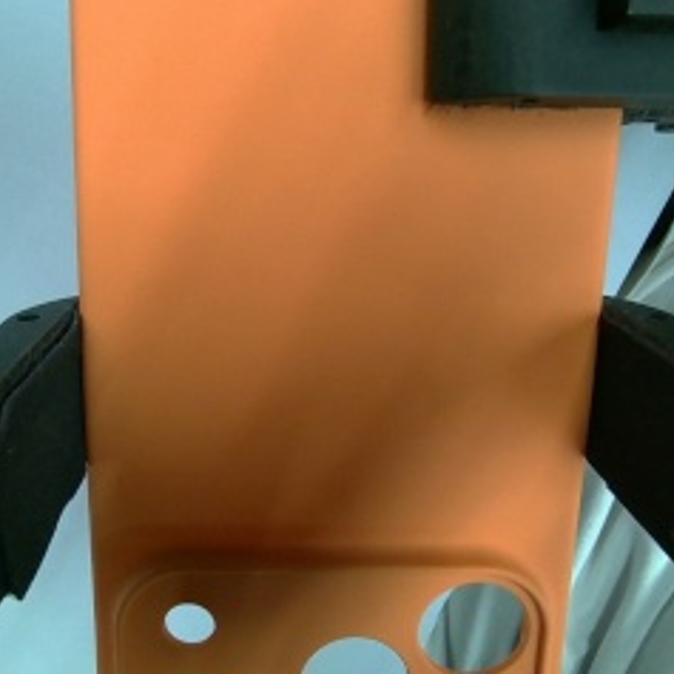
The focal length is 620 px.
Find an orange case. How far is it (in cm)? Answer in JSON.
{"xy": [342, 234], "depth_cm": 7.9}
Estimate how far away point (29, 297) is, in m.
0.159
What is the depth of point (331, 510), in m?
0.085
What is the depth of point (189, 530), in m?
0.085
